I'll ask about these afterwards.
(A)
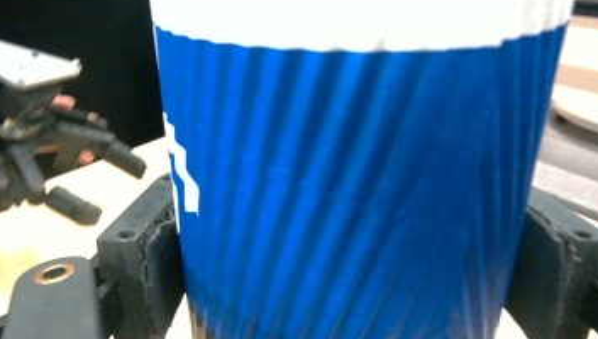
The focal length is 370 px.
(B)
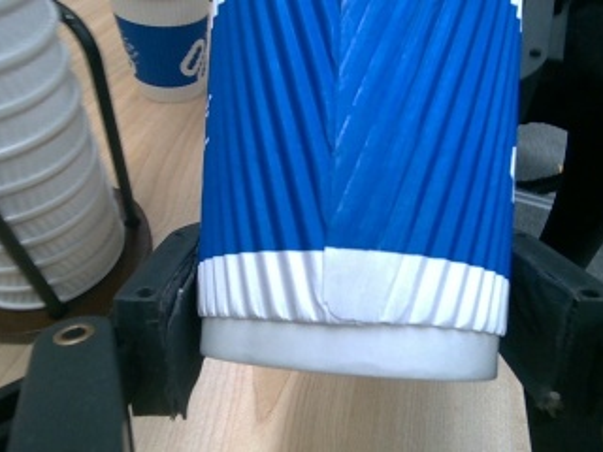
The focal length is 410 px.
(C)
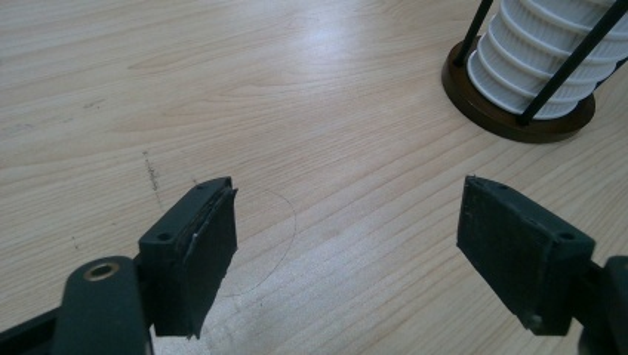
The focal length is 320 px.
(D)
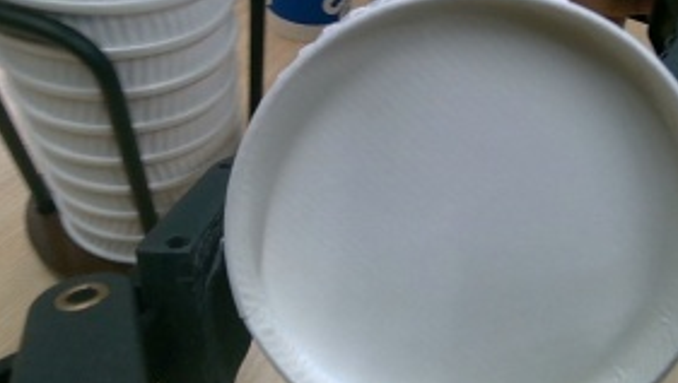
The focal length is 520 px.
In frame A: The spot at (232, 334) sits 65 mm from the camera.
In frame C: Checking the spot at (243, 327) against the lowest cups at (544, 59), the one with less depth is the spot at (243, 327).
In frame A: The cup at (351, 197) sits 48 mm from the camera.
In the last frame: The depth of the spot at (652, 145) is 64 mm.
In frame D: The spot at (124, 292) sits 69 mm from the camera.
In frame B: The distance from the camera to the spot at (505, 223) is 68 mm.
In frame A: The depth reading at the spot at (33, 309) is 55 mm.
